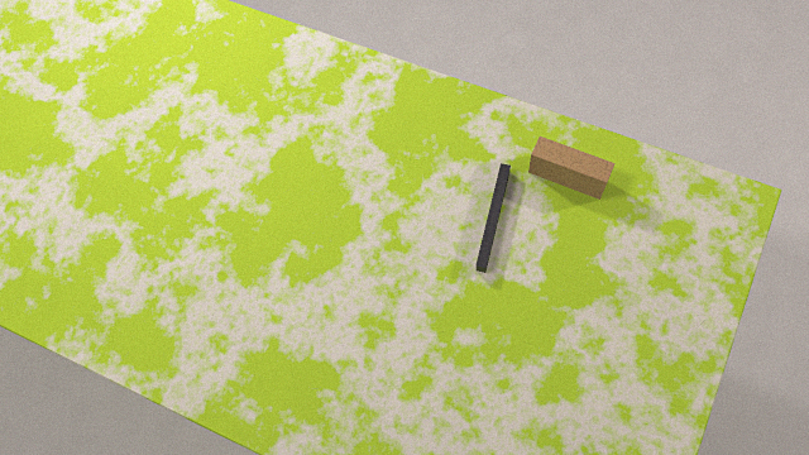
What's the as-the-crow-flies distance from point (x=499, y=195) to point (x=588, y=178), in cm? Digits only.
10.8
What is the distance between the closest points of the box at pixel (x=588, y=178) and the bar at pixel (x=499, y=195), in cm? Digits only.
2.3
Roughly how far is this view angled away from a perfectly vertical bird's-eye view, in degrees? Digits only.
20
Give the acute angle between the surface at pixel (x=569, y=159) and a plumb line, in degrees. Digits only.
89
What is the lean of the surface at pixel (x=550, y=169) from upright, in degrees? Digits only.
0
